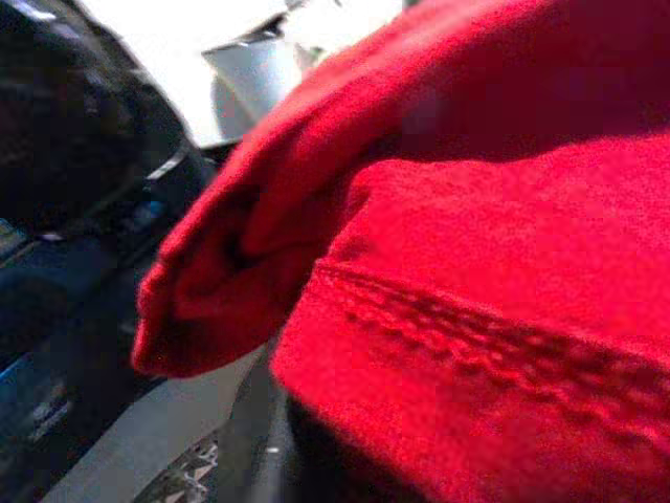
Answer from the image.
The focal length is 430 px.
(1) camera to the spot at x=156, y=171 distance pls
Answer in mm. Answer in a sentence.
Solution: From the viewpoint of this photo, the spot at x=156, y=171 is 277 mm away.
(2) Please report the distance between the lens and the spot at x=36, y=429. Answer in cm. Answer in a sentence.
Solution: Measured from the camera, the spot at x=36, y=429 is 26.8 cm away.
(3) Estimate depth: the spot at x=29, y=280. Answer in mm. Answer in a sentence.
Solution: The spot at x=29, y=280 is at a depth of 249 mm.
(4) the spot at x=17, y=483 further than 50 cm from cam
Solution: No.
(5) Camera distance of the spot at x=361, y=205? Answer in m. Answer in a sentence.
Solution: The camera is separated from the spot at x=361, y=205 by 0.062 m.
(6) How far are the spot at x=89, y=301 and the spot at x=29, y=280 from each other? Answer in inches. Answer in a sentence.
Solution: The direct distance between the spot at x=89, y=301 and the spot at x=29, y=280 works out to 1.4 in.
